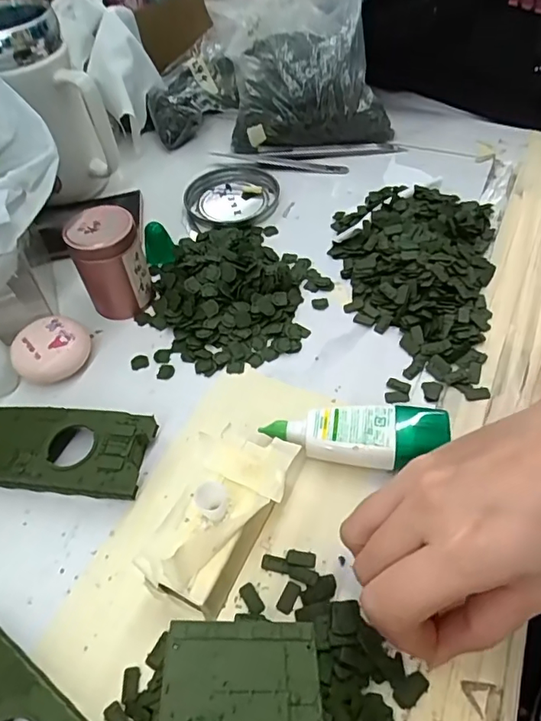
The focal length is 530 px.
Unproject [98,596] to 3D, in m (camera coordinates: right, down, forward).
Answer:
(-0.084, 0.115, 0.259)

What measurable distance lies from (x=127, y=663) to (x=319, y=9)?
1.702ft

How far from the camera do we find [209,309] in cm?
36.3

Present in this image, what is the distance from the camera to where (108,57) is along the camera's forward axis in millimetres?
488

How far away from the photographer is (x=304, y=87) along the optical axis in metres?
0.464

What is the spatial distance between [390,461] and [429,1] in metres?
0.431

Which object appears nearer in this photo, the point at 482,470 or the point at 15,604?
the point at 482,470

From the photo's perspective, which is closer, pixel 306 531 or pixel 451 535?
pixel 451 535

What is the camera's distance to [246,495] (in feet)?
0.824

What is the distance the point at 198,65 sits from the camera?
0.508 meters

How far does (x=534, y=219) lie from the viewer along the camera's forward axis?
0.403 m

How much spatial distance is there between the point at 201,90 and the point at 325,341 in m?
0.310

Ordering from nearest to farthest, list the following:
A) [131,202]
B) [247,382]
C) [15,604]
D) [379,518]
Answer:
1. [379,518]
2. [15,604]
3. [247,382]
4. [131,202]

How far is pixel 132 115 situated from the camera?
1.571 ft

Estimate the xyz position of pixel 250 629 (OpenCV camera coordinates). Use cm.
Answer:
(-0.6, 8.4, 16.5)

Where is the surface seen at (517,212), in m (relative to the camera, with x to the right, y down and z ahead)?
(0.191, -0.115, 0.411)

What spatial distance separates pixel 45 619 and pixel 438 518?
0.191 metres

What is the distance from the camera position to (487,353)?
0.327m

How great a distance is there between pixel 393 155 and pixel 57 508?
40.1 centimetres

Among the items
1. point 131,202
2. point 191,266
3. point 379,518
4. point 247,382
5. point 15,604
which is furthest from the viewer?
point 131,202

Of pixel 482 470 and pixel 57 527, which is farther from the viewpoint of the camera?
pixel 57 527

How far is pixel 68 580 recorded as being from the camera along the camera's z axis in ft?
0.869

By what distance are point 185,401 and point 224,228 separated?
0.536ft
